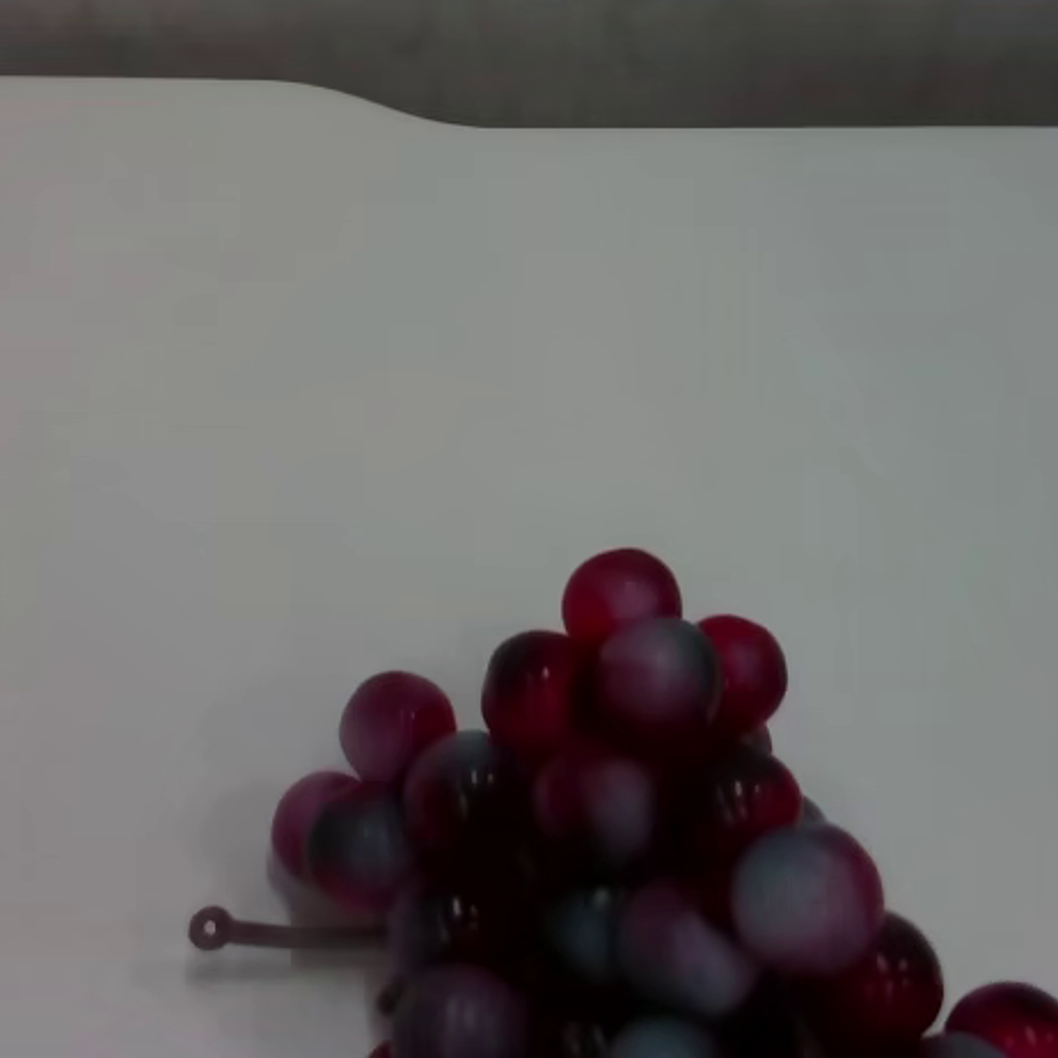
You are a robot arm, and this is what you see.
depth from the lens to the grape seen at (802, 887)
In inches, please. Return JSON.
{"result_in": 6.6}
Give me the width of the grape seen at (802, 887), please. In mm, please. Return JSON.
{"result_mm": 18}
